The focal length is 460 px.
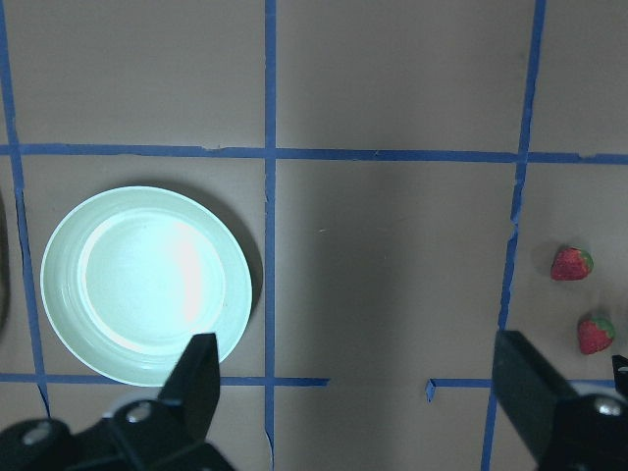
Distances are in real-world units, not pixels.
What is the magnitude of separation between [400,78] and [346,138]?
0.238 feet

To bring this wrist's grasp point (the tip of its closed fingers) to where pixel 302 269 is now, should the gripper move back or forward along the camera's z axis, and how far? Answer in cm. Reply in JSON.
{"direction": "forward", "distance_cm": 29.4}

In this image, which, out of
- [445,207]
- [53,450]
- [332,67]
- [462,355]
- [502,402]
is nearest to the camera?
[53,450]

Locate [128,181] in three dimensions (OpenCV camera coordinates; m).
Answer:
(-0.182, -0.050, 0.432)

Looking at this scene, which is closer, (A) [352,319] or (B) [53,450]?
(B) [53,450]

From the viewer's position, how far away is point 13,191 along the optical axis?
432 mm

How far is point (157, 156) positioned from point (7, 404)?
12.35 inches

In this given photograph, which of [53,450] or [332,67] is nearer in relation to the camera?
[53,450]

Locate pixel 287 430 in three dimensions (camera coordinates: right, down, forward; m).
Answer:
(-0.037, 0.211, 0.492)

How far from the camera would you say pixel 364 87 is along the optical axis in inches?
16.40

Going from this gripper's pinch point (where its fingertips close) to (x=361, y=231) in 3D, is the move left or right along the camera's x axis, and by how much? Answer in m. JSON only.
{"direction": "right", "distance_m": 0.027}

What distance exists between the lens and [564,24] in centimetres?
40.7

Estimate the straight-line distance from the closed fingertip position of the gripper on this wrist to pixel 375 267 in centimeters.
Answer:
29.7

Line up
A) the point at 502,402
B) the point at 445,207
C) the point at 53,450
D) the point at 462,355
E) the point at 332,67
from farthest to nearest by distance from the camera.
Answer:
the point at 462,355, the point at 445,207, the point at 332,67, the point at 502,402, the point at 53,450

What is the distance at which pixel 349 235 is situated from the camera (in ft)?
1.464

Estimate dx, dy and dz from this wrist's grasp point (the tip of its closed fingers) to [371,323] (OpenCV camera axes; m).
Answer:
(0.039, 0.053, 0.307)

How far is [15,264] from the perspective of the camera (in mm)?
447

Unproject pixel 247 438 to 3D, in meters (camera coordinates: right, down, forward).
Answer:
(-0.080, 0.220, 0.494)

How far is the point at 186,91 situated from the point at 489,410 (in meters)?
0.444

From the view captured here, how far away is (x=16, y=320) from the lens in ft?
1.509

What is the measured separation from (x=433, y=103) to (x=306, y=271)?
19.8 cm

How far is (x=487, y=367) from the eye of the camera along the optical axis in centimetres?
48.0

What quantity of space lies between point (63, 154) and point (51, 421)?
1.279 feet

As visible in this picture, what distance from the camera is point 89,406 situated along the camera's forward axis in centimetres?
48.2

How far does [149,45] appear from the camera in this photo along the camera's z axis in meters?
0.406

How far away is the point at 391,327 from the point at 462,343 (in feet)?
0.253

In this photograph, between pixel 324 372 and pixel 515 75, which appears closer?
pixel 515 75
